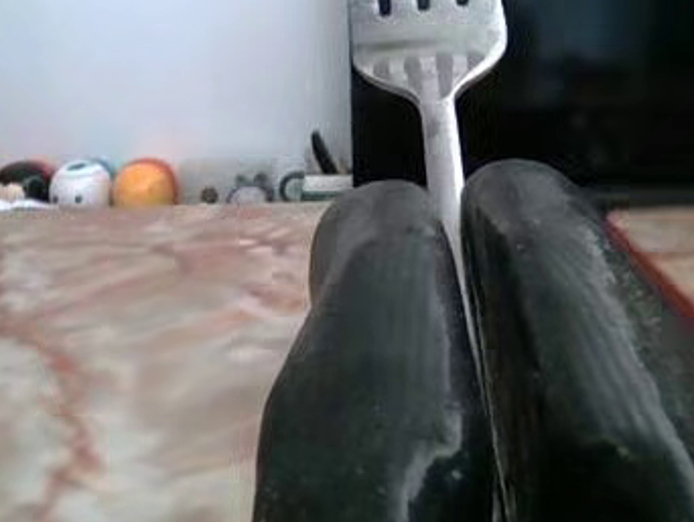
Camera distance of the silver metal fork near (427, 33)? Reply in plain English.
4in, roughly.
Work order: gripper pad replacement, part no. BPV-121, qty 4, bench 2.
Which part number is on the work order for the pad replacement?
The part number on the work order is BPV-121.
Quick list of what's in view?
Fork, two dark gripper fingers, marbled tabletop, row of small round figures, dark screen-like panel
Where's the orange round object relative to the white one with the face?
The orange round object is right next to the white one, on its right.
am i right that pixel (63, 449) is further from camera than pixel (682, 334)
Yes.
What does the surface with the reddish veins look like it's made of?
Marble or marble-look stone
